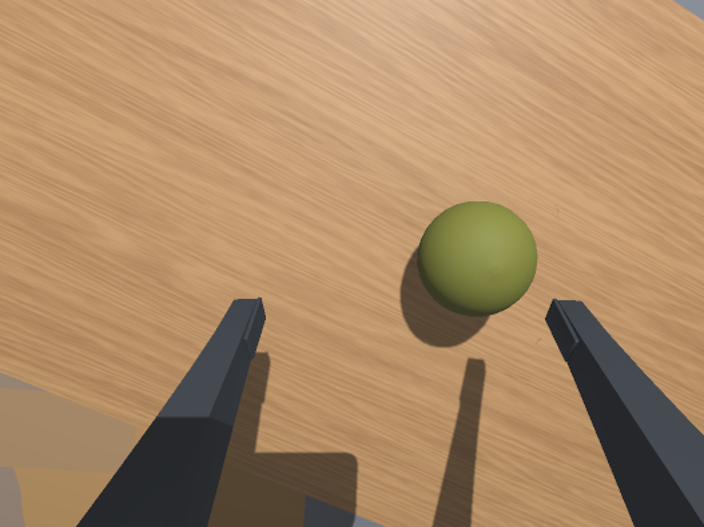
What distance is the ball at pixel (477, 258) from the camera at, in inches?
Close to 4.9 inches.
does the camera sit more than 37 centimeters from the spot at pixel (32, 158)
No.
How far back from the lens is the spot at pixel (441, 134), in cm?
That's 15.8 centimeters.
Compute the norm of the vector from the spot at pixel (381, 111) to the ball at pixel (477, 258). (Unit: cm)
The distance is about 7.2 centimeters.
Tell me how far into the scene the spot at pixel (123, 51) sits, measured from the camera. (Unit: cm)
I'd say 15.2 centimeters.
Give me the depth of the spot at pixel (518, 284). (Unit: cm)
It's roughly 12.7 centimeters from the lens.
